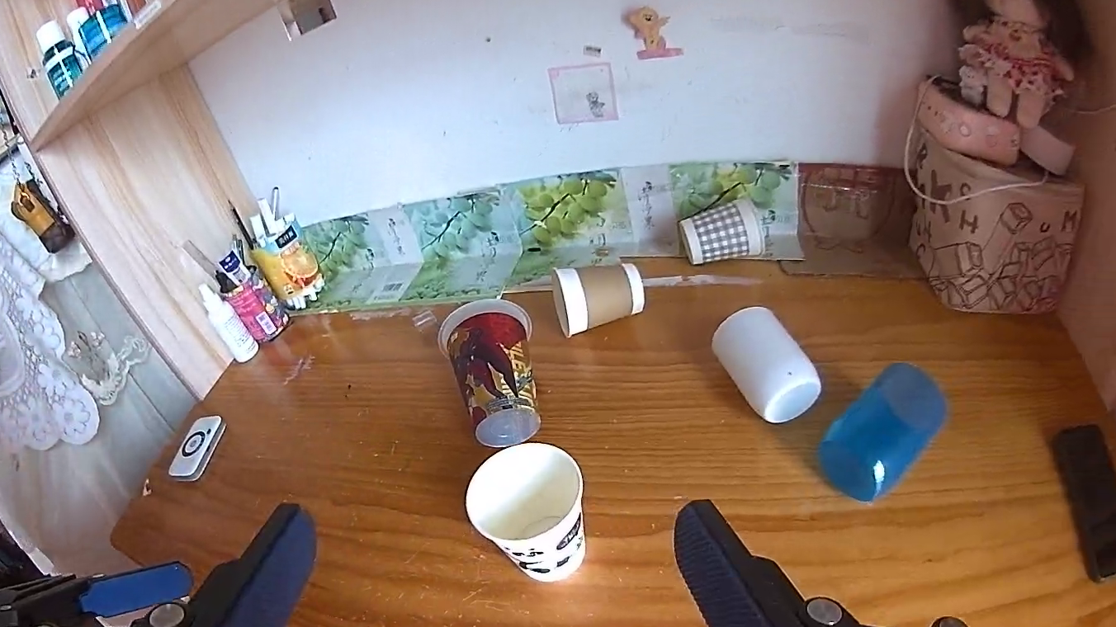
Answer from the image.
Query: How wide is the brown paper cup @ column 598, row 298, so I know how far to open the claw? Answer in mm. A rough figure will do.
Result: around 58 mm
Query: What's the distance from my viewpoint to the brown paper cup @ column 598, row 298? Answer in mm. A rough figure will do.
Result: around 481 mm
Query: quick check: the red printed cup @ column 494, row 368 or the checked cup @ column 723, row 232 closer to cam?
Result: the red printed cup
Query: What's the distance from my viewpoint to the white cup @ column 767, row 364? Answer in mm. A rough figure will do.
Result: around 352 mm
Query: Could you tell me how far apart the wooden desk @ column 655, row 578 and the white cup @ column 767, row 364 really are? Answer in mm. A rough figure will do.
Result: around 181 mm
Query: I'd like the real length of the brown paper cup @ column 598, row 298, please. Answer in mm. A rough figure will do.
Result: around 91 mm
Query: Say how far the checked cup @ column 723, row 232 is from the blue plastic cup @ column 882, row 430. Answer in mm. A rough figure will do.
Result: around 293 mm
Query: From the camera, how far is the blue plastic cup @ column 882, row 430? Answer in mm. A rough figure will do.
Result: around 274 mm
